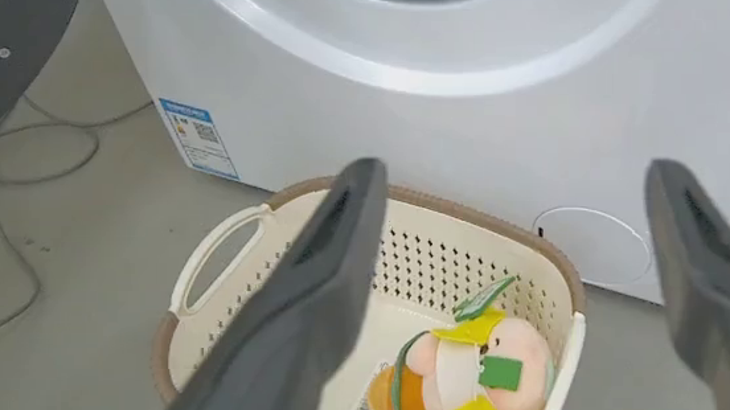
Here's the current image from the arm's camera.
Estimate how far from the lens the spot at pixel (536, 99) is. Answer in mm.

486 millimeters.

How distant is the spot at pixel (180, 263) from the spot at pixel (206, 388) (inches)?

28.7 inches.

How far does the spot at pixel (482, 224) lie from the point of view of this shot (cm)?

55.1 centimeters.

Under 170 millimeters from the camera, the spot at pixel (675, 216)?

Yes.

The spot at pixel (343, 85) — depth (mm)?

585 millimeters.

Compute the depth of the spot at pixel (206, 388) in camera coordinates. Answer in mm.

76 millimeters.

